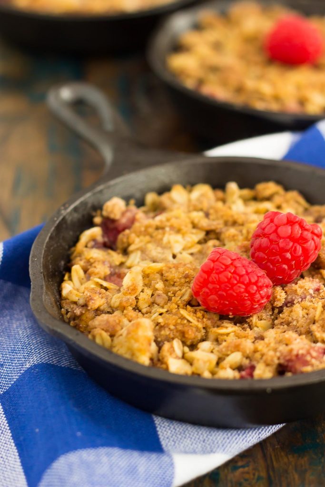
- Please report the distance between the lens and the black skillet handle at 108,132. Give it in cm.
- Roughly 38.4cm.
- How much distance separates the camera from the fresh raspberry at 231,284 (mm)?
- Looks like 290mm.
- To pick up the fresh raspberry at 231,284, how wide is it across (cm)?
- I'd estimate 1.9cm.
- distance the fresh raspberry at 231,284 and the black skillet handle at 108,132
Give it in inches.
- That's roughly 4.7in.
